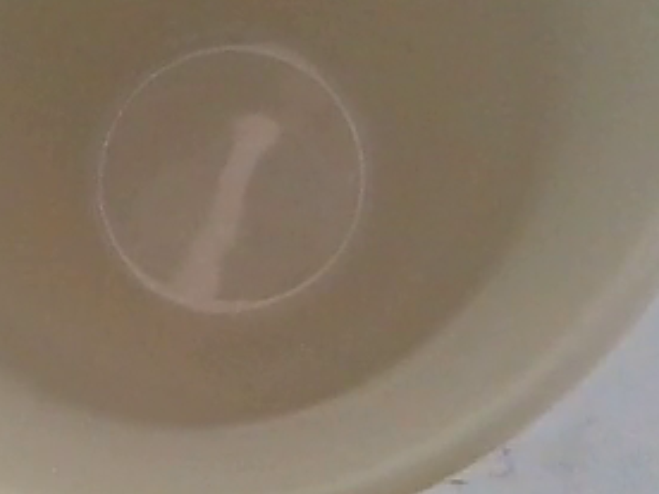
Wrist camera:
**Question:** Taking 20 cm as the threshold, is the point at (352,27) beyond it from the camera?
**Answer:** nope

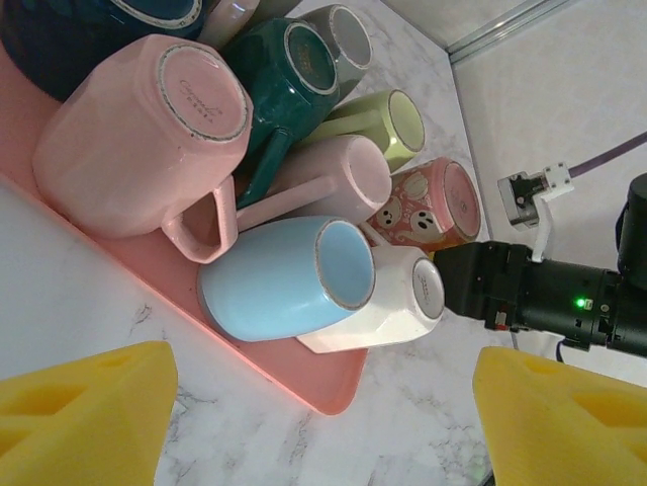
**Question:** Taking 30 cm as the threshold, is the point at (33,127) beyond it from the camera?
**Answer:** nope

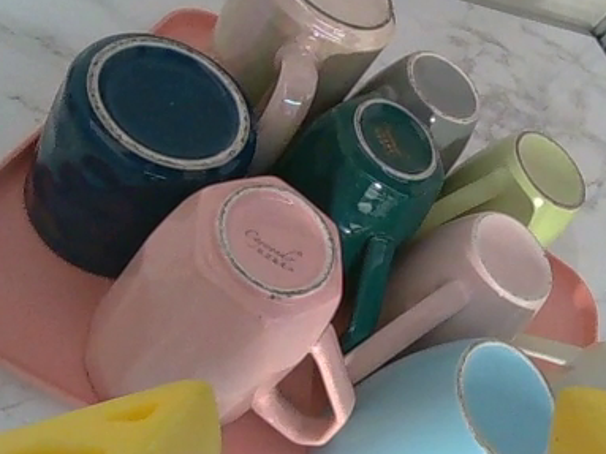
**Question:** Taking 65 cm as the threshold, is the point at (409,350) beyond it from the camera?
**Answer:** nope

